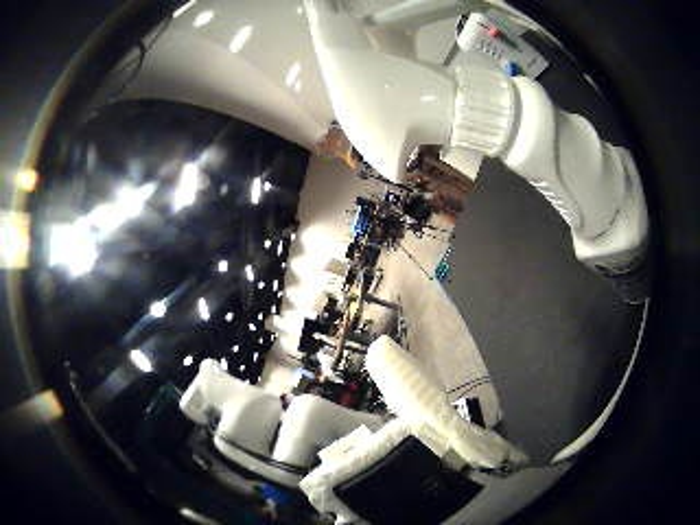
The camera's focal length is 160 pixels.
the depth at point <289, 278>?
[1] 20.4 feet
[2] 10.2 feet
Answer: [1]
Calculate the distance from point <329, 248> to point <456, 346>.
[1] 28.5 feet
[2] 15.8 feet
Answer: [2]
distance from camera to point <486, 257>?
[1] 0.6 feet
[2] 0.9 feet
Answer: [2]
Distance from camera to point <296, 265>: does it exceed 8.3 feet?
[1] No
[2] Yes
Answer: [2]
please estimate depth for point <464, 158>
[1] 4.1 feet
[2] 2.3 feet
Answer: [2]
What's the range from the camera to point <329, 248>?
[1] 28.9 feet
[2] 11.4 feet
[3] 7.1 feet
[4] 18.1 feet
Answer: [4]
Length of the straight line joining point <340, 143> and point <296, 265>?
[1] 44.7 feet
[2] 26.9 feet
[3] 16.2 feet
[4] 74.3 feet
Answer: [3]
Along the viewing direction, how far away is point <456, 346>?
[1] 7.6 feet
[2] 3.6 feet
[3] 1.7 feet
[4] 16.3 feet
Answer: [2]
